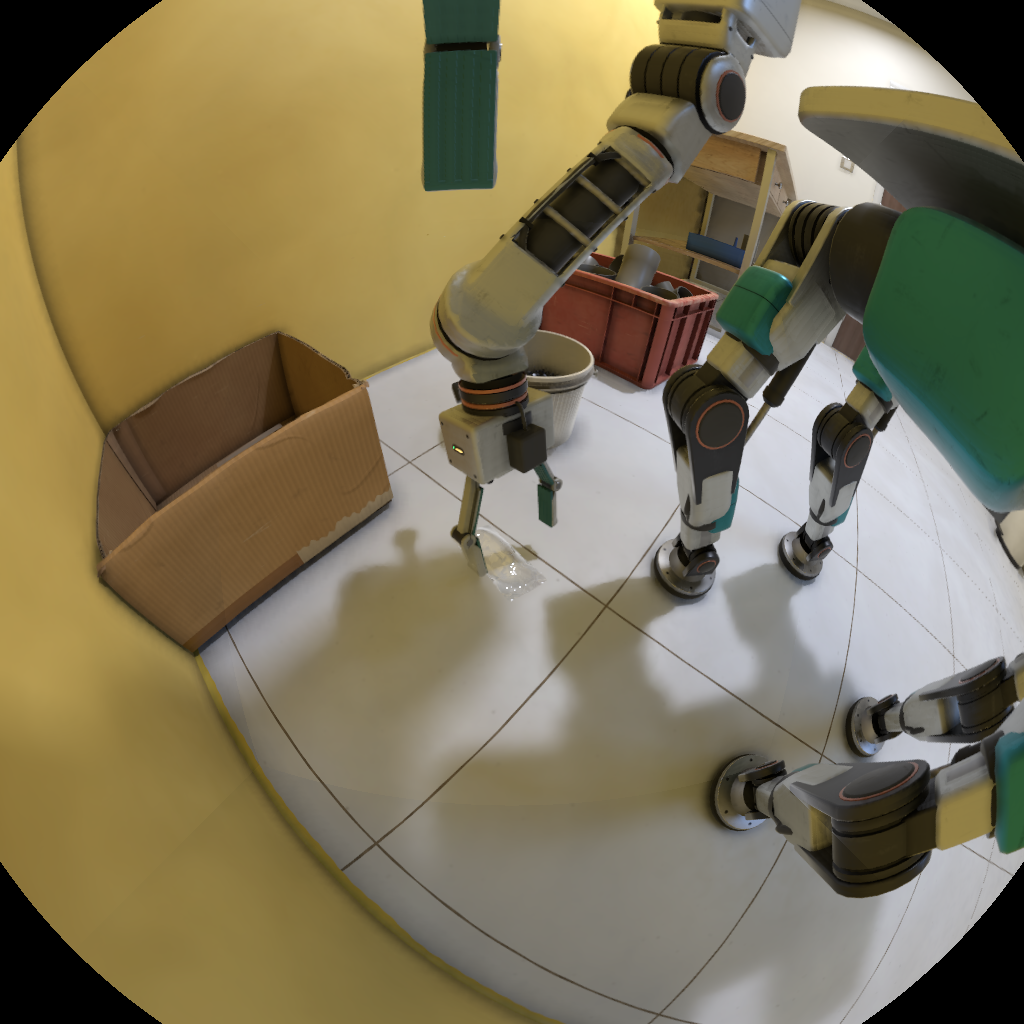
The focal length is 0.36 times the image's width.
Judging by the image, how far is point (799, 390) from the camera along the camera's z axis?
1.015m

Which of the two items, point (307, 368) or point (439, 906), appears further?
point (307, 368)

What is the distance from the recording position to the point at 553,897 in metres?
0.231

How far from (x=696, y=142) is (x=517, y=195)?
0.828 metres

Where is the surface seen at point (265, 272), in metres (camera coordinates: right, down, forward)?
(-0.456, -0.443, 0.485)

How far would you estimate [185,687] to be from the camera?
0.916 feet

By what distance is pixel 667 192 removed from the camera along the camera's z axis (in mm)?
1284

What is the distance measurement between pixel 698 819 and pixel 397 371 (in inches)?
40.08

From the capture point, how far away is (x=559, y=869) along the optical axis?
0.254 metres

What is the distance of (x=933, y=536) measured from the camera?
0.588 metres

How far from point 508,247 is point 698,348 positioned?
3.181ft

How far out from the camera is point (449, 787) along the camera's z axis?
12.28 inches

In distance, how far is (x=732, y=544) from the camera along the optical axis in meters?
0.544

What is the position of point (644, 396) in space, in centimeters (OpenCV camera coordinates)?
(31.7, -27.6, 82.7)

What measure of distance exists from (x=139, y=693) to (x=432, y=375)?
82.4 cm

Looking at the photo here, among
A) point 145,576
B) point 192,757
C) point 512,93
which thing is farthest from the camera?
point 512,93

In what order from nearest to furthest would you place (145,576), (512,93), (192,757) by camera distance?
(192,757)
(145,576)
(512,93)

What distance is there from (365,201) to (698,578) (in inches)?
36.05

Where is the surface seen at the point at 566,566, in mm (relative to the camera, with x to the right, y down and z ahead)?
(75, 75, 506)

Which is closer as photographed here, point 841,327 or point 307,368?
point 307,368

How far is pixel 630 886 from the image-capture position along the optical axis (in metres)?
0.235

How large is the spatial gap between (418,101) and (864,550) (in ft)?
4.428

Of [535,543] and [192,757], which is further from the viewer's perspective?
[535,543]
